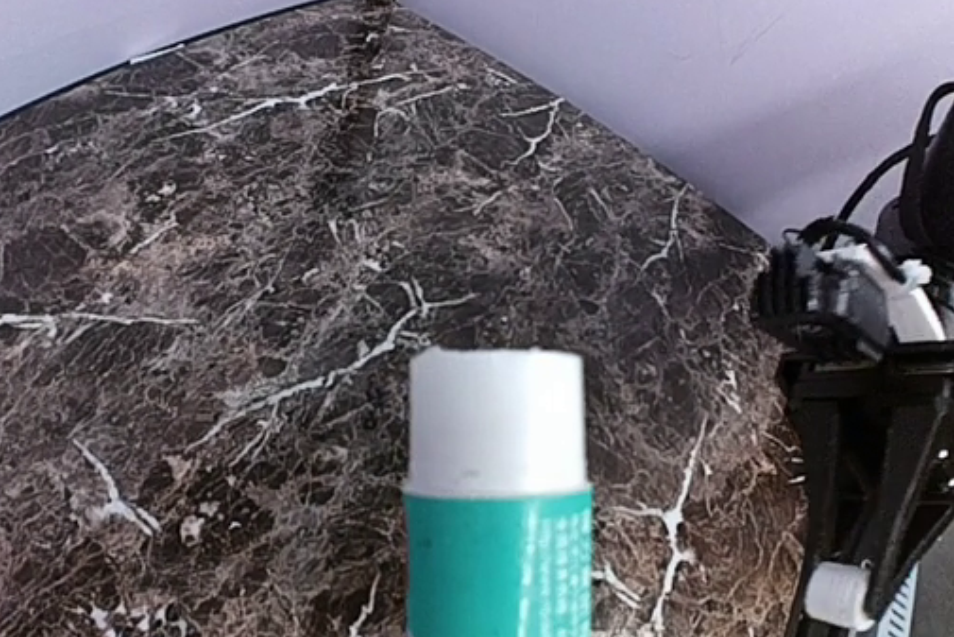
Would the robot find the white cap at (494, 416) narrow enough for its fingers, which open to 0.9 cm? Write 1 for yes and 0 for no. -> 0
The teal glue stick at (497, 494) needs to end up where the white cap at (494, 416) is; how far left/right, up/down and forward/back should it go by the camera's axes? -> 0.0 cm left, then 0.9 cm up, then 0.2 cm forward
